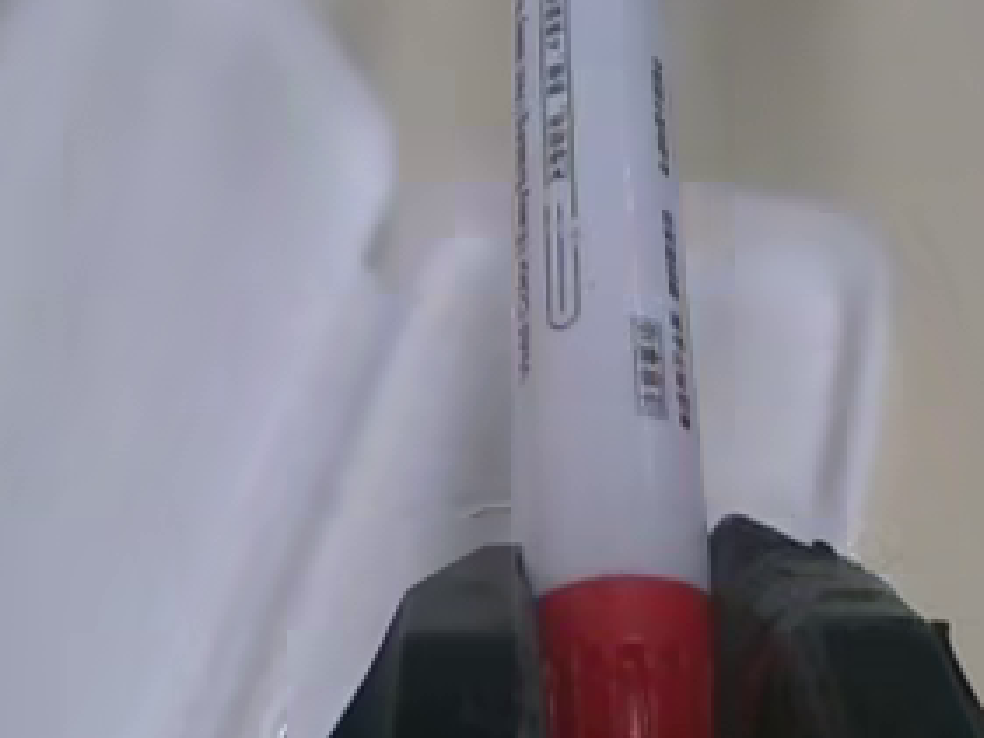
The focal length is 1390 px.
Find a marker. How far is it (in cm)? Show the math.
Pixel: (607, 498)
Opposite edges: (515, 413), (693, 399)
Size in the image = √((693 − 515)² + (413 − 399)²) = 179 px
True size ≈ 1.4 cm
Distance from the camera = focal length × true size ÷ size in the image = 1390 × 1.4 ÷ 179 = 10.9 cm
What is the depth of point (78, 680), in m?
0.19
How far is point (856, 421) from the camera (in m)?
0.23
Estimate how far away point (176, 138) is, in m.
0.21
